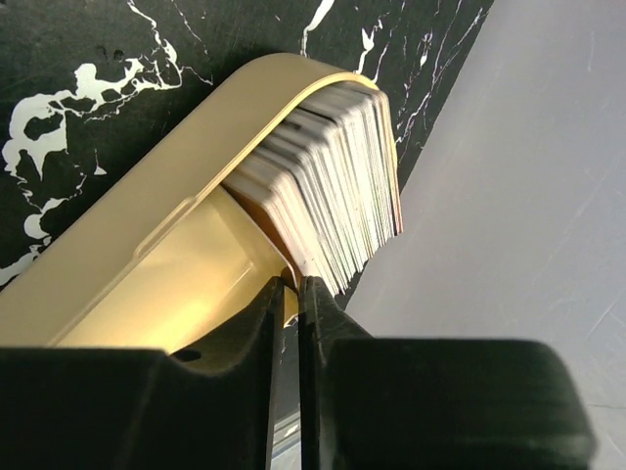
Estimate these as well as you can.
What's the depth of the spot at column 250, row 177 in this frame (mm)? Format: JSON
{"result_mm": 133}
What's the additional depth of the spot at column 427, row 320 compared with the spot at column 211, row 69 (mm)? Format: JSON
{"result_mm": 209}
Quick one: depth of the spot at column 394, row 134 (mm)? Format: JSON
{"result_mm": 257}
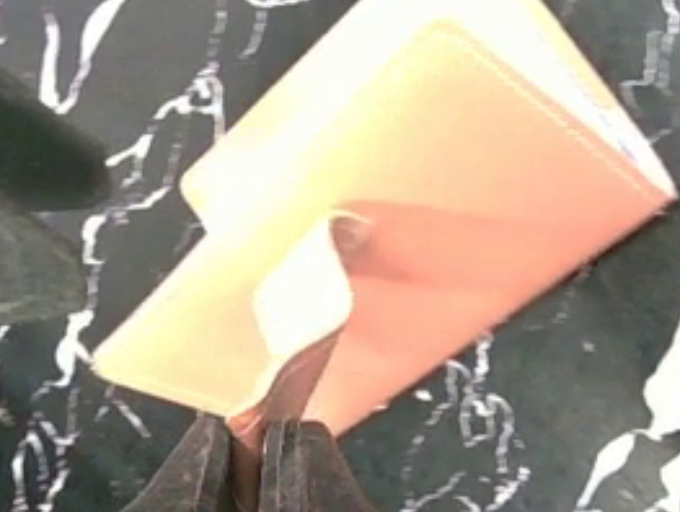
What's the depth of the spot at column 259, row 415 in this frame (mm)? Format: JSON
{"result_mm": 147}
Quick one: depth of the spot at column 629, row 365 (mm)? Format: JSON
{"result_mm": 226}
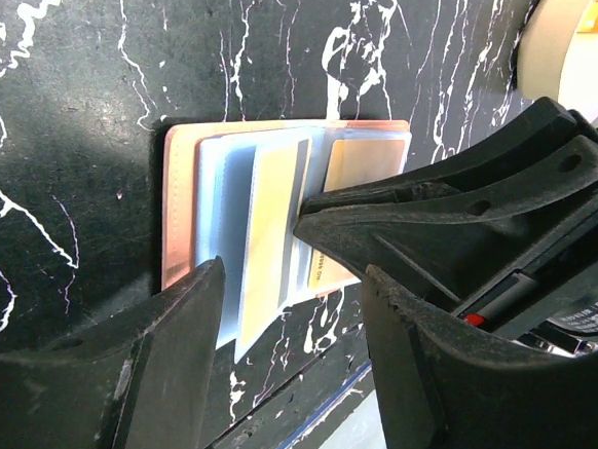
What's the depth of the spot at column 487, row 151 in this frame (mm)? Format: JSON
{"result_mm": 176}
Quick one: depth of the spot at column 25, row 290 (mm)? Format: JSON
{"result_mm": 119}
